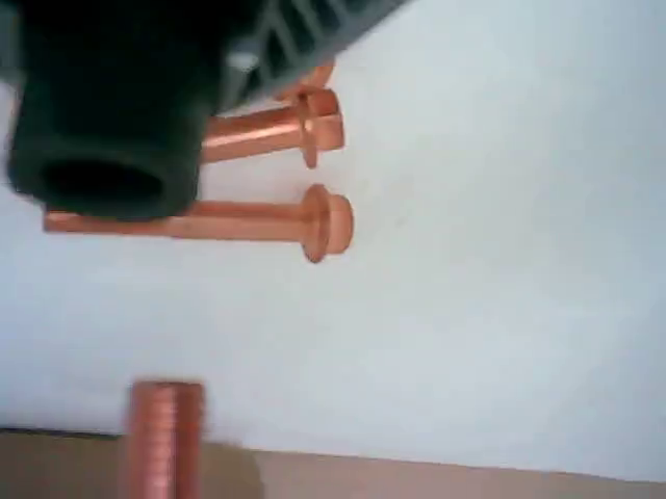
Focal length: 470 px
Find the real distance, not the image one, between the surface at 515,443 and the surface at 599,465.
About 31 mm

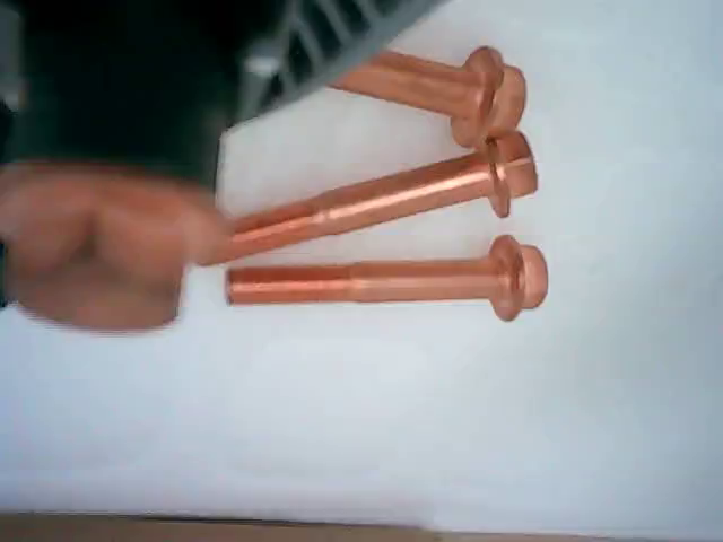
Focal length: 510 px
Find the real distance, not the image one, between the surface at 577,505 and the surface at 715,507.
About 48 mm

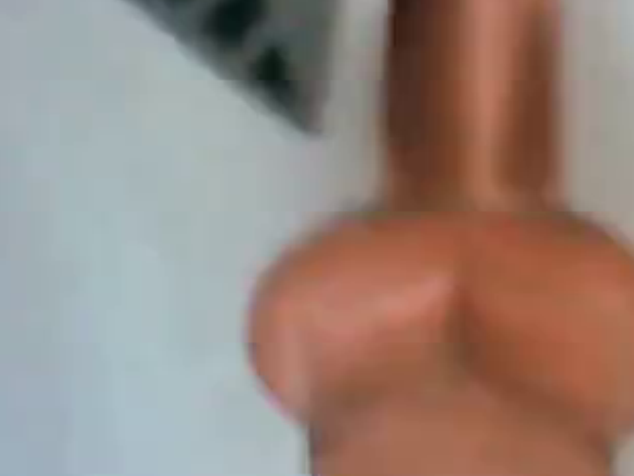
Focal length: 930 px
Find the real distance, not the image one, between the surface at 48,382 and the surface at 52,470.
About 18 mm

